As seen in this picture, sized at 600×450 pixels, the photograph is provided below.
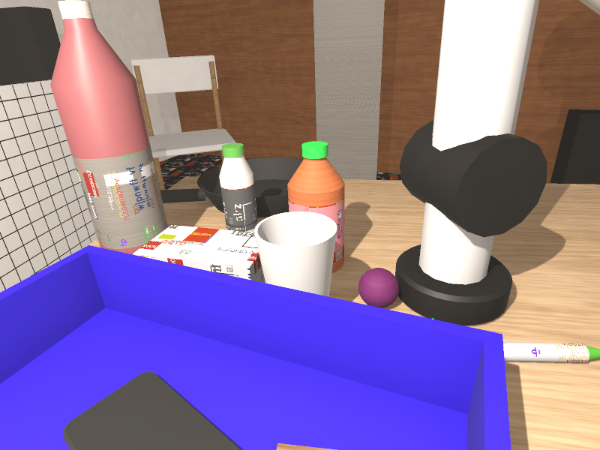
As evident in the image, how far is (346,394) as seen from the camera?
30.6 cm

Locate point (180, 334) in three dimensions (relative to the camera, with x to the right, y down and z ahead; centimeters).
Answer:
(-12.0, 11.0, 37.9)

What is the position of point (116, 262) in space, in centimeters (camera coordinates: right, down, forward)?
(-18.5, 3.8, 38.2)

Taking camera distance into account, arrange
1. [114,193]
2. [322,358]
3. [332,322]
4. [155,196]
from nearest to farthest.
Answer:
[332,322] < [322,358] < [114,193] < [155,196]

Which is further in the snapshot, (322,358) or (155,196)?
(155,196)

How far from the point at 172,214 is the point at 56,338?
0.32m

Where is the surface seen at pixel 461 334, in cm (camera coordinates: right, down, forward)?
(11.2, 7.6, 26.1)

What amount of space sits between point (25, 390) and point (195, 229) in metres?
0.21

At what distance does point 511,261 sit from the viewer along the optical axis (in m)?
0.48

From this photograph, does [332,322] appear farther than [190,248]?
No

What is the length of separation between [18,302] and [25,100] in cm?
49.0

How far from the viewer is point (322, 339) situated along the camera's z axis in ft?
1.03

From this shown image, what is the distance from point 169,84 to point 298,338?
202.0cm

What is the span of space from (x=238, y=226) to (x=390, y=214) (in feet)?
0.83

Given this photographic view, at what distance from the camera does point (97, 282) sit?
411 millimetres

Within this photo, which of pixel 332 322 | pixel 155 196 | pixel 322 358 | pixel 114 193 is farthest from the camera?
pixel 155 196

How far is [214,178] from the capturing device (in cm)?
74.6

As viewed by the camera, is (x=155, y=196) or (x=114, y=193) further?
(x=155, y=196)

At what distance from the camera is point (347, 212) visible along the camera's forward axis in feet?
2.10

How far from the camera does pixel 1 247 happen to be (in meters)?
0.63

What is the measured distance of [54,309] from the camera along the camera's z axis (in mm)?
369

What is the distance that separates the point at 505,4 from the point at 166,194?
1.671ft

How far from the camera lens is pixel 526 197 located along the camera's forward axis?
0.34 metres
